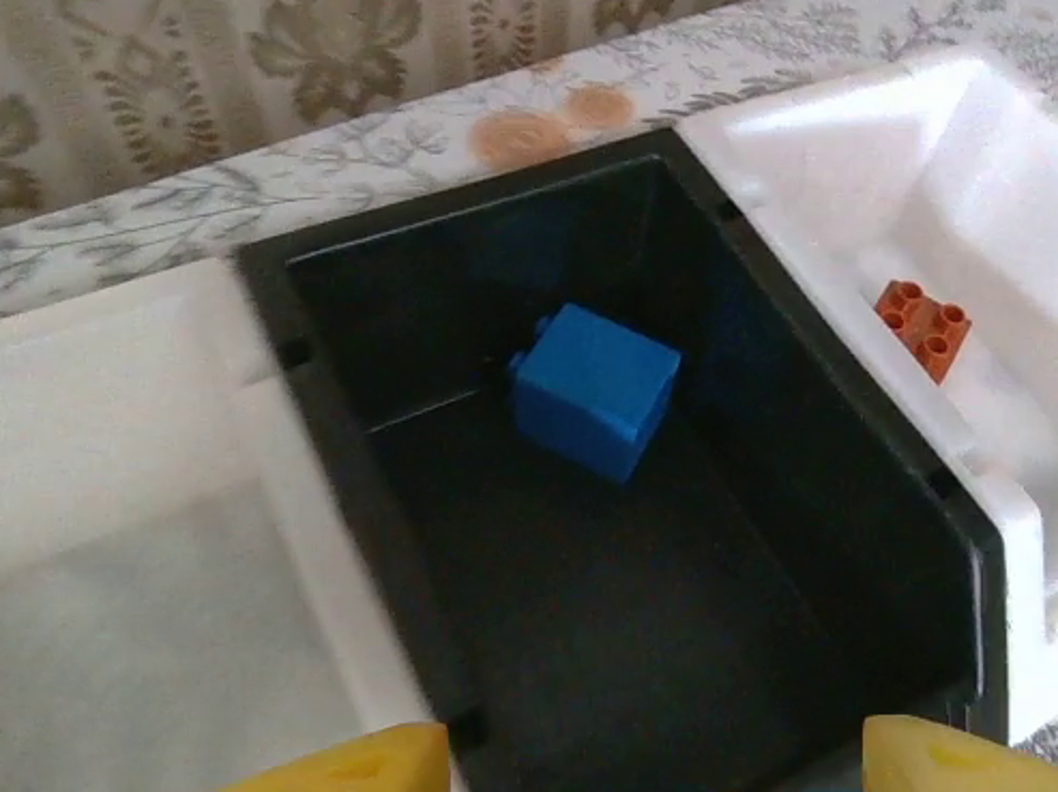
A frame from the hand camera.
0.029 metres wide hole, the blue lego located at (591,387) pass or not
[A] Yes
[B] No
B
